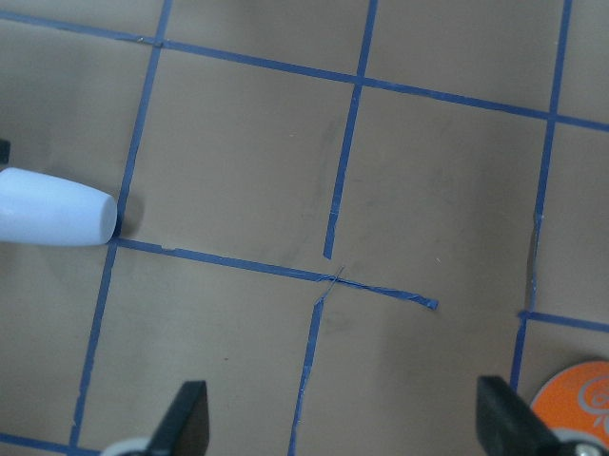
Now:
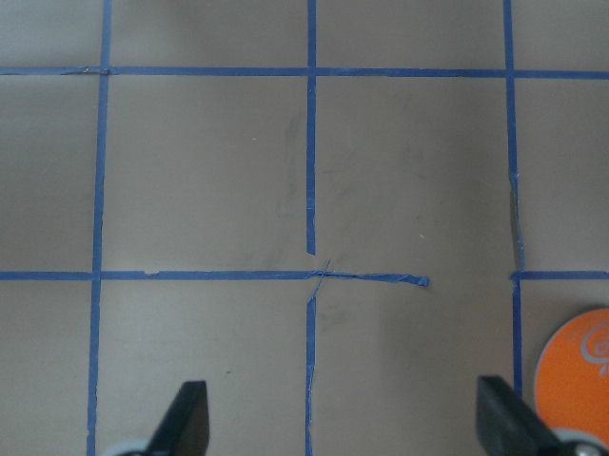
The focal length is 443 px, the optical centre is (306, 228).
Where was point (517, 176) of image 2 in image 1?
[541, 217]
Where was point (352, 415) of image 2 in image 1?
[339, 423]
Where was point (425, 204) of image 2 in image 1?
[447, 229]
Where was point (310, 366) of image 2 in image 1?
[307, 367]
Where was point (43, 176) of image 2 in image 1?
[79, 135]
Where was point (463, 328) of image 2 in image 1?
[463, 357]
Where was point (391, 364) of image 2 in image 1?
[386, 379]
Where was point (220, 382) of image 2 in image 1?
[216, 367]
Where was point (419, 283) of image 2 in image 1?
[427, 305]
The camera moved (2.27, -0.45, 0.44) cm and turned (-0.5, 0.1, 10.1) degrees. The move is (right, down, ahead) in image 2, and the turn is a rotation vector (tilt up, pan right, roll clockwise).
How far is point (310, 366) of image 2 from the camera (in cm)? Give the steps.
In image 1: (307, 367)
Lens distortion: small
With the camera's turn undone = (307, 367) rotated by (0.5, -0.1, -10.1) degrees = (330, 361)
Disparity in x = 330 − 310 = 20 px
Pixels from centre = 330 − 306 = 24 px
Depth = (focal length × move right − pixels from centre × move ahead) / disparity = (443 × 2.27 − 24 × 0.44) / 20 = (1005.61 − 10.56) / 20 = 995.05 / 20 = 49.8 cm
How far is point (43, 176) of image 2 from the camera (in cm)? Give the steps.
In image 1: (79, 135)
Lens distortion: small
With the camera's turn undone = (79, 135) rotated by (0.5, -0.1, -10.1) degrees = (65, 172)
Disparity in x = 65 − 43 = 22 px
Pixels from centre = 65 − 306 = -241 px
Depth = (focal length × move right − pixels from centre × move ahead) / disparity = (443 × 2.27 − (-241) × 0.44) / 22 = (1005.61 − (-106.04)) / 22 = 1111.65 / 22 = 50.5 cm
